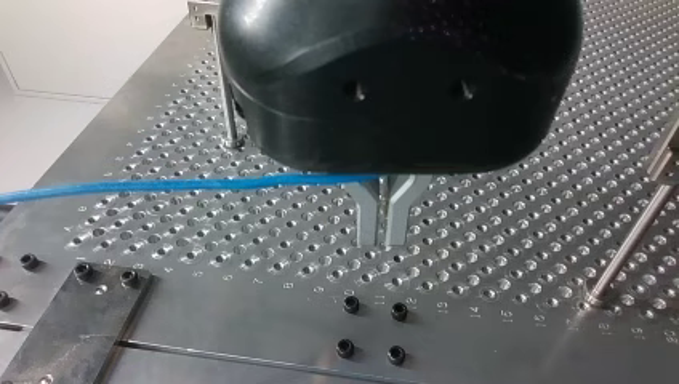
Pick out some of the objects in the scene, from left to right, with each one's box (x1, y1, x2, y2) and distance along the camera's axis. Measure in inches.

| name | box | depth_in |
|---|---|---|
| dark metal plate | [0, 266, 151, 384] | 10.9 |
| black bolt | [19, 253, 40, 270] | 12.5 |
| black bolt | [74, 262, 93, 282] | 12.3 |
| black bolt | [120, 270, 138, 288] | 12.0 |
| metal rod | [211, 16, 243, 149] | 16.5 |
| black bolt | [336, 339, 354, 358] | 11.2 |
| black bolt | [344, 296, 360, 314] | 12.1 |
| black bolt | [388, 346, 405, 366] | 11.1 |
| black bolt | [391, 302, 408, 322] | 12.0 |
| metal rod | [586, 186, 676, 306] | 12.3 |

